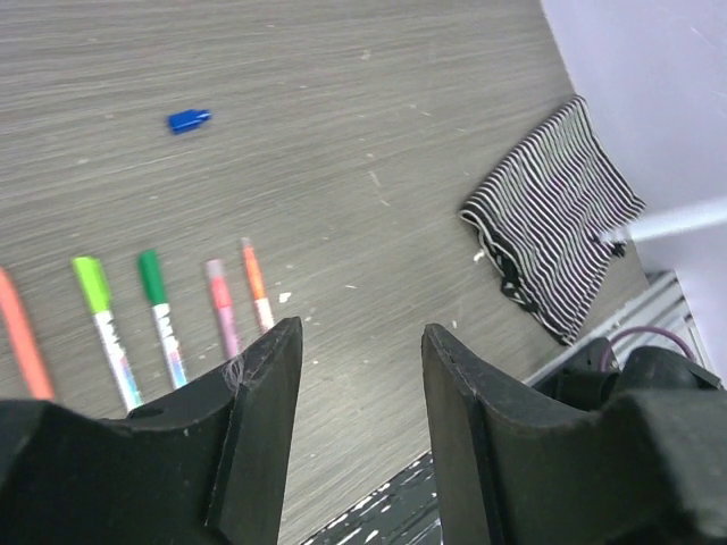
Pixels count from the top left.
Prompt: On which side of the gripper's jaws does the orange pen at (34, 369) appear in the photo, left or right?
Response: left

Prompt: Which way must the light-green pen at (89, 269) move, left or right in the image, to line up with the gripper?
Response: right

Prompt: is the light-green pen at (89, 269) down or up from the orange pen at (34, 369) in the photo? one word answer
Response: up

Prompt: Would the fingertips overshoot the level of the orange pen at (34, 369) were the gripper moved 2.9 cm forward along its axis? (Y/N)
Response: N

